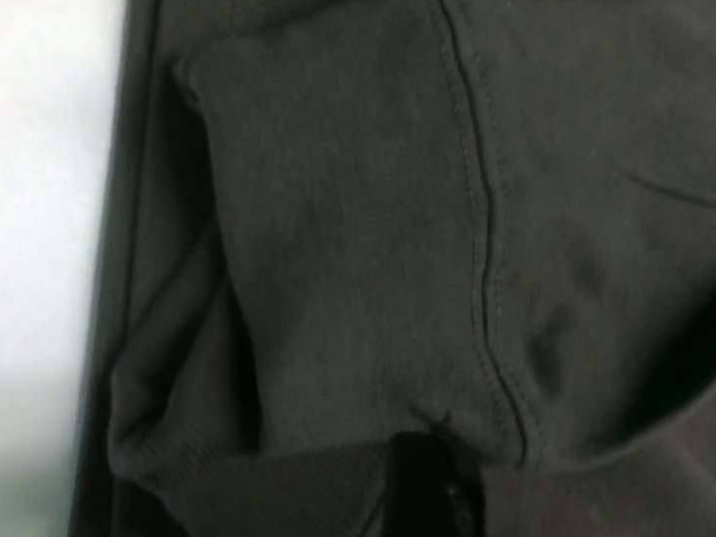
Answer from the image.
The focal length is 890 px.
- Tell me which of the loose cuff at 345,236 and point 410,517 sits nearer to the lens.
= point 410,517
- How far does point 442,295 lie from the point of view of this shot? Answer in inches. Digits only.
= 7.9
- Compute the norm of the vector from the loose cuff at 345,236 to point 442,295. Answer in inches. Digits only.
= 1.1
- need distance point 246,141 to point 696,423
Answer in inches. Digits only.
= 5.9
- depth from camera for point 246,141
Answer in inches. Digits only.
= 7.0
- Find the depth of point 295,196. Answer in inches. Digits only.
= 7.2
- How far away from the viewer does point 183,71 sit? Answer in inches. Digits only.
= 6.7
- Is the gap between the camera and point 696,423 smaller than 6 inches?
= No.
